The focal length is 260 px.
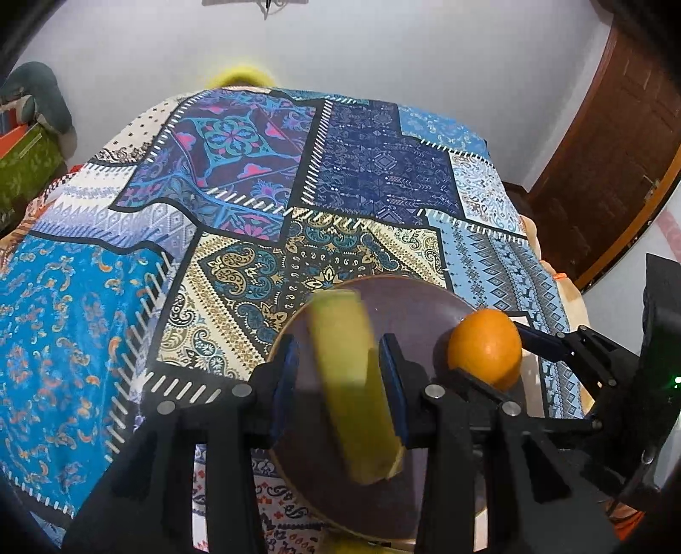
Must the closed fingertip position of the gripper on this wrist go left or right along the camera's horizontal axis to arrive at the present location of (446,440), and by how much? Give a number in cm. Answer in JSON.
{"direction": "right", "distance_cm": 2.7}

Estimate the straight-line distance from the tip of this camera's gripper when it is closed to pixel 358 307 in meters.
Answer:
0.042

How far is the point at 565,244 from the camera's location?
4.483 feet

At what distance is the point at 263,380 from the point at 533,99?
1.947 meters

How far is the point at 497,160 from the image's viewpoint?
1459mm

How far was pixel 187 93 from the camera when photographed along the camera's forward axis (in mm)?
286

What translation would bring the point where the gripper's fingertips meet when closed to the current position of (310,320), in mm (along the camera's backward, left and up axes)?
(-33, 19, 7)

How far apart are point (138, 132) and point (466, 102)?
145.6 centimetres

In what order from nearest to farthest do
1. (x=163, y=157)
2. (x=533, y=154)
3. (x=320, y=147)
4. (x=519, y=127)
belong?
(x=163, y=157) < (x=320, y=147) < (x=519, y=127) < (x=533, y=154)

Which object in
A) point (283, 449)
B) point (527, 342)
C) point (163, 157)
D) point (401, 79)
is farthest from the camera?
point (401, 79)

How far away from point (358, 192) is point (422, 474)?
276mm

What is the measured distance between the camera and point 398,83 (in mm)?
951

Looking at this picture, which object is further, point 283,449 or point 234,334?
point 234,334

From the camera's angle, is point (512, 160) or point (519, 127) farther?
point (512, 160)

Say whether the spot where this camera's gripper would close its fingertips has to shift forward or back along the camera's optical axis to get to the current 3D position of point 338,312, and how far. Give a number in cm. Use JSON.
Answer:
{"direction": "forward", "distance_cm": 3.1}

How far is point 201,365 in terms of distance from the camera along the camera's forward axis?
0.467 feet

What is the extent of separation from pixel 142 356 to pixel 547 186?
2.286 m

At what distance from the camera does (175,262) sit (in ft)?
0.566

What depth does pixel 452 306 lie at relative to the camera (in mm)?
202

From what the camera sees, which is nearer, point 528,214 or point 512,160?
point 512,160

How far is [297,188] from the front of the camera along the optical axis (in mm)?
269

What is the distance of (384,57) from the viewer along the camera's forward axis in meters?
0.831

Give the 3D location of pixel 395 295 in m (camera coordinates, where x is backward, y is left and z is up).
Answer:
(-0.196, -0.041, -0.015)

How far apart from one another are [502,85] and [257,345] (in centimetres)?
166.6

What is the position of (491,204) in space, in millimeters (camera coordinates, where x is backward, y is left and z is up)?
(-334, -223, 105)

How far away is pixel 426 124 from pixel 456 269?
28.1 cm

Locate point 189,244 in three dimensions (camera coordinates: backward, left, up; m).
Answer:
(-0.189, 0.124, 0.025)
